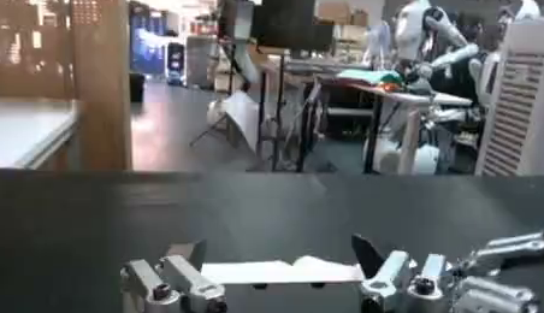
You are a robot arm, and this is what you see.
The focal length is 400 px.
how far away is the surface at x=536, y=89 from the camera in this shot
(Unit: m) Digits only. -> 1.395
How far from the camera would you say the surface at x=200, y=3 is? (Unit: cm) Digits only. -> 661.5
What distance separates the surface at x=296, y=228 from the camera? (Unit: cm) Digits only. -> 50.7
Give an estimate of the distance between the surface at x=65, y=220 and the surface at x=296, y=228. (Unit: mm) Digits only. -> 282
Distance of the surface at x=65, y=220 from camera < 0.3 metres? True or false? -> False
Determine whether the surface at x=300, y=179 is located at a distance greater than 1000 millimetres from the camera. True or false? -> False
